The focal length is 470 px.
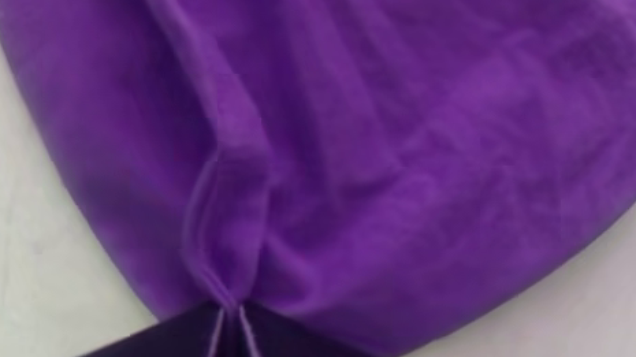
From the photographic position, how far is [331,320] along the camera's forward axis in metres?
0.118

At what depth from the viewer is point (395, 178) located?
0.420 ft

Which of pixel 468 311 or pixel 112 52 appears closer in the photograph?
pixel 112 52

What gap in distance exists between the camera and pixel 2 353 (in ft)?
0.311

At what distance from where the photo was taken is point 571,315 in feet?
0.516

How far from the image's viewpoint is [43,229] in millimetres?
103

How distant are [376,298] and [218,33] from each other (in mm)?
82

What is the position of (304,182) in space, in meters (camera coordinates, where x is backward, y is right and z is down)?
(-0.122, -0.003, 0.001)

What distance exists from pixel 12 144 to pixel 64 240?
0.029 m

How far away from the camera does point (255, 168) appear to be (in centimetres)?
11.6

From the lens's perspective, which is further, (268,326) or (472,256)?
(472,256)

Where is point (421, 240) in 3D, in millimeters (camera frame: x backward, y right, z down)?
(-125, 28, 16)

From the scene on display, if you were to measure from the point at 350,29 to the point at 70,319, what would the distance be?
108 mm

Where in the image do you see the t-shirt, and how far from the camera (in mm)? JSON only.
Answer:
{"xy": [454, 86], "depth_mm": 136}

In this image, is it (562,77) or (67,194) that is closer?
(67,194)

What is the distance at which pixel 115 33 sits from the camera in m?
0.111

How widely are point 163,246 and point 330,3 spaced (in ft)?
0.261

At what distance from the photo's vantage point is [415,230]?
125mm
